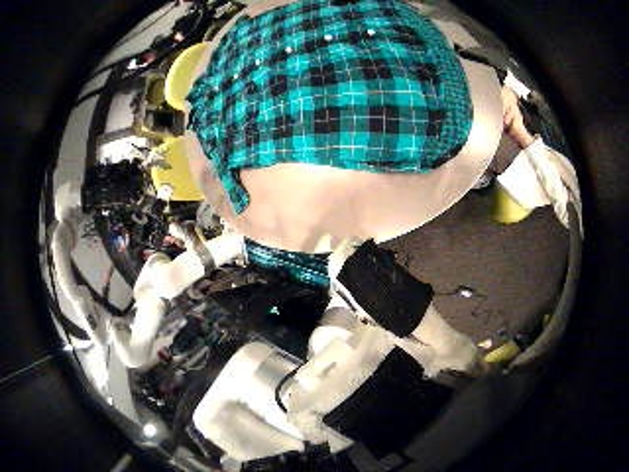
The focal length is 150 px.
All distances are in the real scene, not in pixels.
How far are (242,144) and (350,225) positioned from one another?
0.923ft

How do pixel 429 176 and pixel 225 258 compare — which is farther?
pixel 225 258

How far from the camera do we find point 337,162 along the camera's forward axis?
20.7cm

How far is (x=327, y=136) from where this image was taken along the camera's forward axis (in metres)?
0.198

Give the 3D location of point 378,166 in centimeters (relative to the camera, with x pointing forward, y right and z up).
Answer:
(18.0, 9.3, 8.9)

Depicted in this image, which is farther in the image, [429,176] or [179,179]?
[179,179]

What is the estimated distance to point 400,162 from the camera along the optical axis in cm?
16.5

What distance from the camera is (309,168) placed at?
243 millimetres

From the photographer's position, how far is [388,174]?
190 mm

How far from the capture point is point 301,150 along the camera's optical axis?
0.735 feet

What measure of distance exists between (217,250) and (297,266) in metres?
0.270

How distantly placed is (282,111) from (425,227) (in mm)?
988

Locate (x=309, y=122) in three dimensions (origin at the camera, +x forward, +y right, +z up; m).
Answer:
(0.201, 0.000, 0.171)

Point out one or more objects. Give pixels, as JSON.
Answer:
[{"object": "shirt", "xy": [335, 89]}]

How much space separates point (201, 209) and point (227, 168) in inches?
54.48

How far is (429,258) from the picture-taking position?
0.831 metres

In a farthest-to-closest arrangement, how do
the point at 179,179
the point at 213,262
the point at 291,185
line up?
the point at 179,179 → the point at 213,262 → the point at 291,185

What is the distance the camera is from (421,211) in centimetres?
18.4
